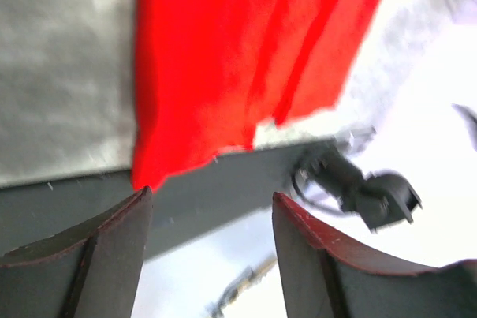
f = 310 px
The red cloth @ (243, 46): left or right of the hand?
right
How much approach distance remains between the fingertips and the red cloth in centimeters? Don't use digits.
ten centimetres
